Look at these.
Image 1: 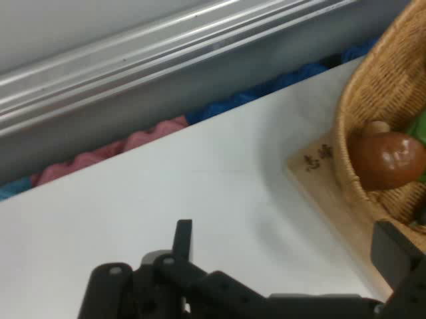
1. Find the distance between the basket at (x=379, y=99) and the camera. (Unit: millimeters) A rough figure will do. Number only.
464
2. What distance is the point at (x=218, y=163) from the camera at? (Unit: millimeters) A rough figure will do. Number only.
447
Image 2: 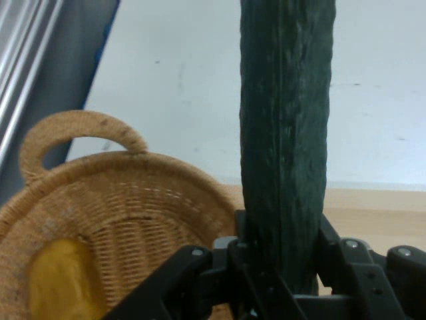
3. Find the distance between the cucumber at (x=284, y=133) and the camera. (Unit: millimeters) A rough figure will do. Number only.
131
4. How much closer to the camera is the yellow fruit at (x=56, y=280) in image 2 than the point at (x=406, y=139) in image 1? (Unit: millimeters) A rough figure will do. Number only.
57
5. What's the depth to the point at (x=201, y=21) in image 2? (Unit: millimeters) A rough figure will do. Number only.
484
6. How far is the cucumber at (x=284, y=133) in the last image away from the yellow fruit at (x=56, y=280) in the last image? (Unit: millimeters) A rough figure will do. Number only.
285
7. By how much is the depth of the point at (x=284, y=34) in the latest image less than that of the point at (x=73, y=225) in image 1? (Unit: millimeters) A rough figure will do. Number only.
296
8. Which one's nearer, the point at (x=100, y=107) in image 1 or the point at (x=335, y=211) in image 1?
point at (x=335, y=211) in image 1
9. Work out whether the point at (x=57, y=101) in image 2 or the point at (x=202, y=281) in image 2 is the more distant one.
point at (x=57, y=101) in image 2
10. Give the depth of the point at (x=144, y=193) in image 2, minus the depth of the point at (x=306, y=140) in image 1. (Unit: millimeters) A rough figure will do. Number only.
-68
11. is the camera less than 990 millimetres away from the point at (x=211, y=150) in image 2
Yes
